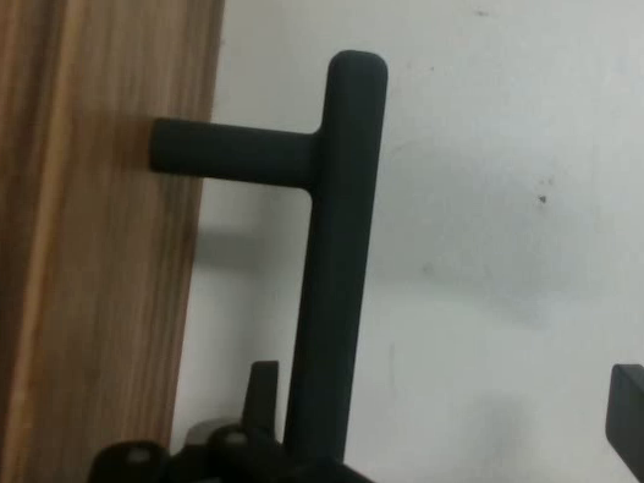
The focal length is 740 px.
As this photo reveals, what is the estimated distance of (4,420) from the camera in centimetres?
12.6

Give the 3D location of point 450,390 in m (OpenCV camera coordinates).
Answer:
(0.045, 0.052, 0.258)

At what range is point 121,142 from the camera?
0.167 meters

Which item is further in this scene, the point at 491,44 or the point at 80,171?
the point at 491,44

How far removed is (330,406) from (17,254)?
8.6 cm

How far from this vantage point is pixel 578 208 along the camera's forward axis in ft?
0.852

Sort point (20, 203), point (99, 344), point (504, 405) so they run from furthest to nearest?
point (504, 405), point (99, 344), point (20, 203)

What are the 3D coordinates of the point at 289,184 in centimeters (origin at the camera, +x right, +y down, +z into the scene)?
(-0.9, -1.5, 19.4)

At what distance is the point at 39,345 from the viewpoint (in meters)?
0.131

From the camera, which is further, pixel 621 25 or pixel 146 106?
pixel 621 25

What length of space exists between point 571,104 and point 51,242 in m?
0.194

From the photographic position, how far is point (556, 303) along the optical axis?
0.847 ft

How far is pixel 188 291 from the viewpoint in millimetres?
264

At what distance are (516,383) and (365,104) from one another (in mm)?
125

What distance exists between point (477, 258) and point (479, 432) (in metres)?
0.060

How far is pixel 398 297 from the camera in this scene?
26.1cm

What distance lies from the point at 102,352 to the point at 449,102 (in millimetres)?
155

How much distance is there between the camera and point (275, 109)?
26.7cm

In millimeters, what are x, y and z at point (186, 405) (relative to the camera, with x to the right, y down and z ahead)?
(-48, 58, 261)

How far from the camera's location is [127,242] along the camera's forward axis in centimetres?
18.0

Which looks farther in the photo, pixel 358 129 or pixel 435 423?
pixel 435 423

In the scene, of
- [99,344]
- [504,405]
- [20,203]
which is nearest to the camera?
[20,203]

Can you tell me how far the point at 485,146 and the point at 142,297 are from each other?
133 mm
